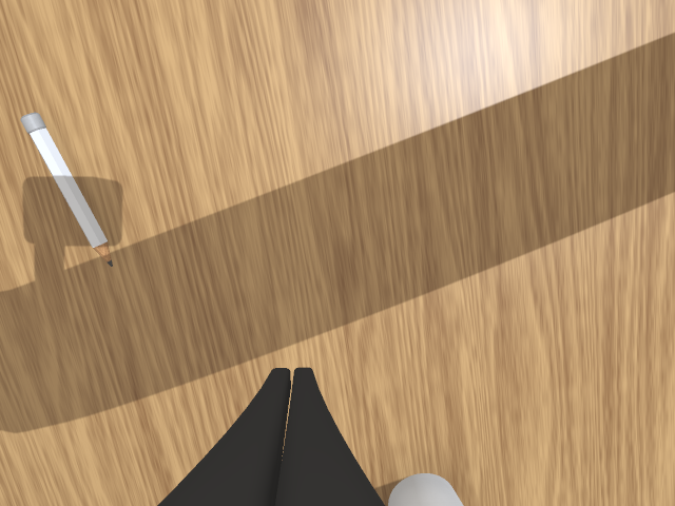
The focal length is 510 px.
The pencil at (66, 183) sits 11.3 inches from the camera.
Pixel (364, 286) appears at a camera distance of 12.7 inches.
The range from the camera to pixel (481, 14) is 11.2 inches.
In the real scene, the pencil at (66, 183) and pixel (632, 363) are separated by 14.8 inches, point to point.
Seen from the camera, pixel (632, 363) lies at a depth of 13.6 inches.
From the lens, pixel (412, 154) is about 11.9 inches away.
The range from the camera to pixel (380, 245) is 12.4 inches.
